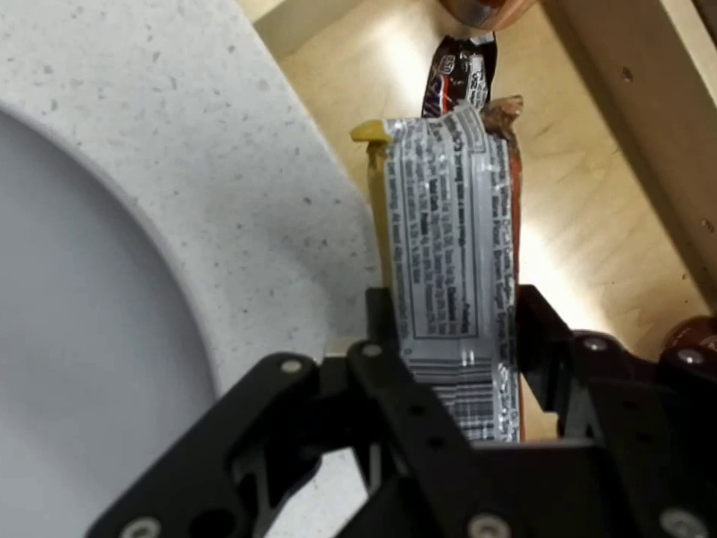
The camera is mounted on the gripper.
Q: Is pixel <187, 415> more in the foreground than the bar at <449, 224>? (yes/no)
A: no
